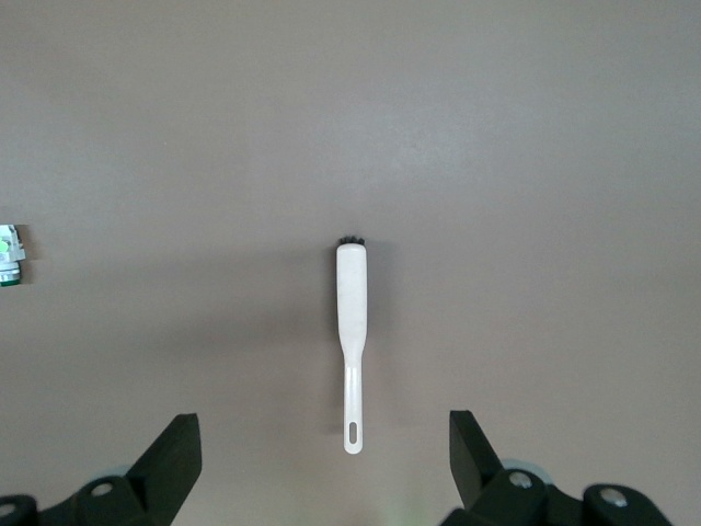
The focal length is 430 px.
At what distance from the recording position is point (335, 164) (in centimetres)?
56.5

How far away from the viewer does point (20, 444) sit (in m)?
0.64

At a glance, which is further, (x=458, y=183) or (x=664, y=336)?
(x=664, y=336)

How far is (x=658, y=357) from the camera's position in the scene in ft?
2.04

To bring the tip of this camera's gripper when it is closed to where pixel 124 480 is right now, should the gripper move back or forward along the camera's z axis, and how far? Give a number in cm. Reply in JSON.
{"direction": "back", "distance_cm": 5.6}

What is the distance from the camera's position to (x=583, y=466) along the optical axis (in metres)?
0.66

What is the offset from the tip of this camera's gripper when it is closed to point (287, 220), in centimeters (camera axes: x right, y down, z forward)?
(-7.9, -12.0, 41.7)

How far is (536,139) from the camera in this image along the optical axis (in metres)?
0.56

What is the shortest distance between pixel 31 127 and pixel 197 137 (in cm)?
22.0

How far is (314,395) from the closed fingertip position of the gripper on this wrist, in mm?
490

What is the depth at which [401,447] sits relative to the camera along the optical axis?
649 millimetres

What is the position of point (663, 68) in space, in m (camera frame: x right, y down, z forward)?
(0.401, -0.254, 0.543)

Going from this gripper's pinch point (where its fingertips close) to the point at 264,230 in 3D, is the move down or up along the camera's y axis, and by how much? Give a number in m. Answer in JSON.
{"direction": "up", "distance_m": 0.107}

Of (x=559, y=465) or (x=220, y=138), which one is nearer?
(x=220, y=138)

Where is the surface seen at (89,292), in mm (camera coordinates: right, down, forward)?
(-376, 39, 599)

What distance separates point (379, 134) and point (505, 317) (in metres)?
0.31

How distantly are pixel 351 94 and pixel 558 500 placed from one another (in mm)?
528

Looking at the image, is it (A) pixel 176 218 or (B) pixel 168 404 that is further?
(B) pixel 168 404

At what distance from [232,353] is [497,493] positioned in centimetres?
56.6

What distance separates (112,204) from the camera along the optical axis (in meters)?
0.57

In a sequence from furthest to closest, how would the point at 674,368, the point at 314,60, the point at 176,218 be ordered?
1. the point at 674,368
2. the point at 176,218
3. the point at 314,60

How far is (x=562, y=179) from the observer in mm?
570

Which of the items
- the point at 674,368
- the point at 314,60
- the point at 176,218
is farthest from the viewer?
the point at 674,368

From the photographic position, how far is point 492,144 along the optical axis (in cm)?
56.0

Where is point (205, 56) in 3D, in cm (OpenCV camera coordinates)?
(-18.9, -26.7, 53.8)

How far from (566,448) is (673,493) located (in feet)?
0.63

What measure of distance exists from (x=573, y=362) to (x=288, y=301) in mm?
428
